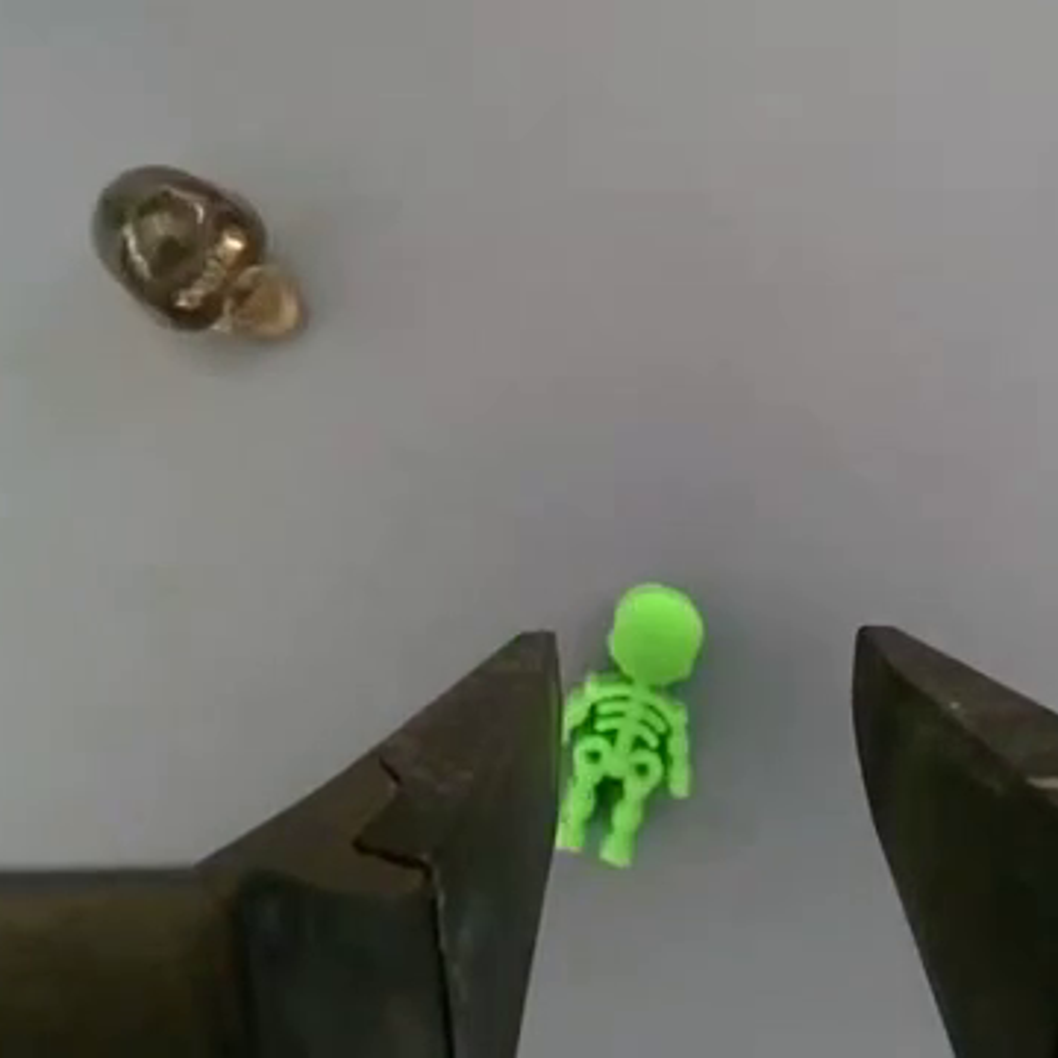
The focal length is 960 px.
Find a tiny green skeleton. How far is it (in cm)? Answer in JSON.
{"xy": [624, 718], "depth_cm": 11.9}
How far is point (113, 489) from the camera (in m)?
0.126
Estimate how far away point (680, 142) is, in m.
0.130
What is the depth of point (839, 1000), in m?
0.127
